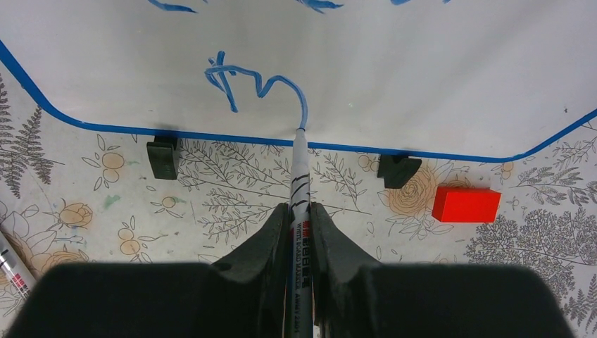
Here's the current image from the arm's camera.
Of the red block at (x=466, y=203) and pixel (x=499, y=40), the one farther from the camera is the red block at (x=466, y=203).
The distance between the lens and the marker at (x=298, y=177) is 0.15 m.
Going straight from pixel (x=36, y=110) to pixel (x=341, y=192) covers 0.20 m.
